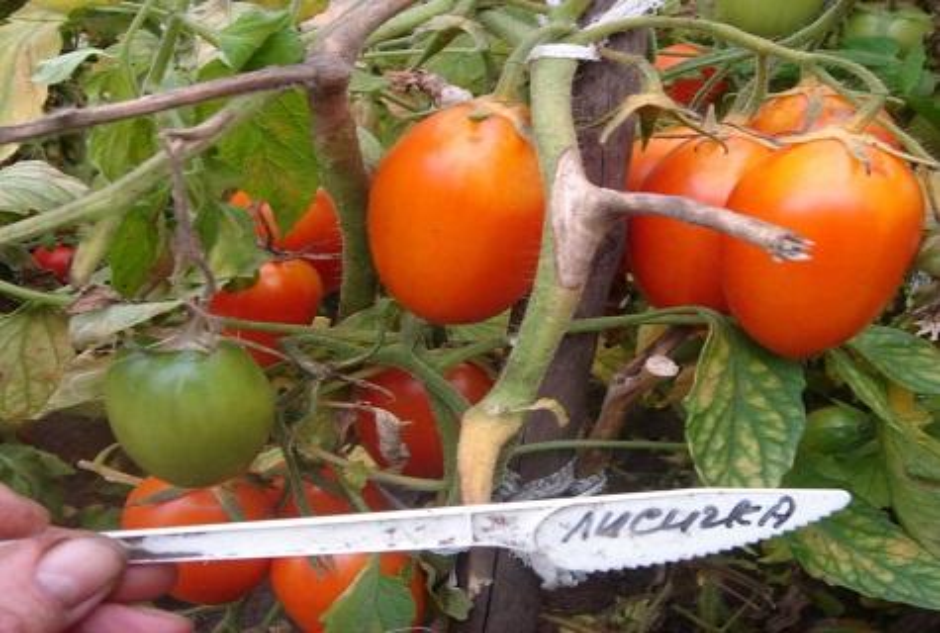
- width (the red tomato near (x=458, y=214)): 4.4 centimeters
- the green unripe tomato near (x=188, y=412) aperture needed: 4.3 centimeters
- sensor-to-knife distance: 37.0 centimeters
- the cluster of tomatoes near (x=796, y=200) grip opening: 7.4 centimeters
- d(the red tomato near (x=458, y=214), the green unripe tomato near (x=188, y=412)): 8.5 centimeters
